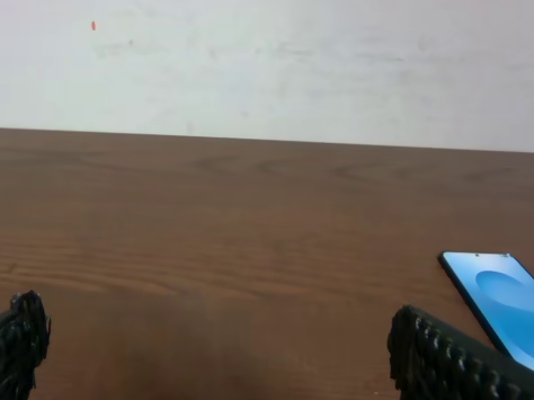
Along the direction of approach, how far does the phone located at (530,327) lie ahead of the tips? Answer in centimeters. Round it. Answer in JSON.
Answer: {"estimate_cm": 15}
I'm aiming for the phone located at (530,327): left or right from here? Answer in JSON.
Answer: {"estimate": "right"}
